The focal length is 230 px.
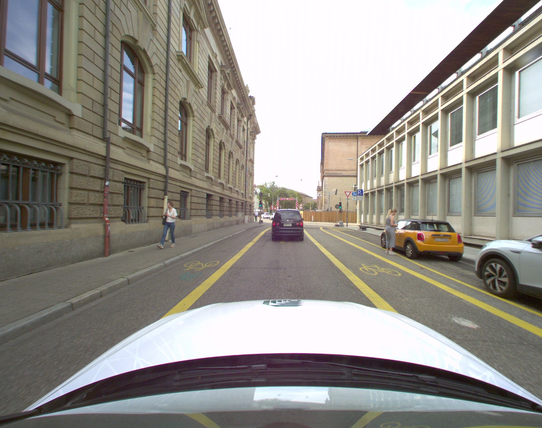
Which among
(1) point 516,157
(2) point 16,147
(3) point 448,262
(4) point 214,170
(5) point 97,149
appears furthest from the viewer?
(4) point 214,170

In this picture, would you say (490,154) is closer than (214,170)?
Yes

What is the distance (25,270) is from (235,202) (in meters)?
21.0

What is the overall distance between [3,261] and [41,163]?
7.72 feet

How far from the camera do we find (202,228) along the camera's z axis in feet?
51.7

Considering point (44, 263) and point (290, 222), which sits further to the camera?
point (290, 222)

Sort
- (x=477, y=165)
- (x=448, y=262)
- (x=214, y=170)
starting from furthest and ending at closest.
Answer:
(x=214, y=170) > (x=477, y=165) > (x=448, y=262)

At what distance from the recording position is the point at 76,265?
6.00 meters

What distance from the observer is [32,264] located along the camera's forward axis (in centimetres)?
523

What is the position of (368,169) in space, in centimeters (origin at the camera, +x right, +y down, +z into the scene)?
(1135, -512, 2665)

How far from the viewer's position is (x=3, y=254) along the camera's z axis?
4.71 meters

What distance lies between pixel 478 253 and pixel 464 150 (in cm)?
939

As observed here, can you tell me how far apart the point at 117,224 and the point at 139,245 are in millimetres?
1428

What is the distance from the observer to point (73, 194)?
20.6ft

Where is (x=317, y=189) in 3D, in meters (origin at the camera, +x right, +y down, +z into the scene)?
(15.71, -8.04, 78.52)

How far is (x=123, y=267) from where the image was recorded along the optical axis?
6053 millimetres

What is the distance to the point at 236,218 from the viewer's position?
26.2 m

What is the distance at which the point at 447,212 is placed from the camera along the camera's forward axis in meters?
13.2

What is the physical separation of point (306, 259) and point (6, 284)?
681cm

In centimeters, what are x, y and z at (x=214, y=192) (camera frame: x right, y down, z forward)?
(-435, -165, 1822)

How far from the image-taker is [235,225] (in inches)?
1002

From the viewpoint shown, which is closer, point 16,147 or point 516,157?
point 16,147

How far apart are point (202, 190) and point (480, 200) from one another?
609 inches
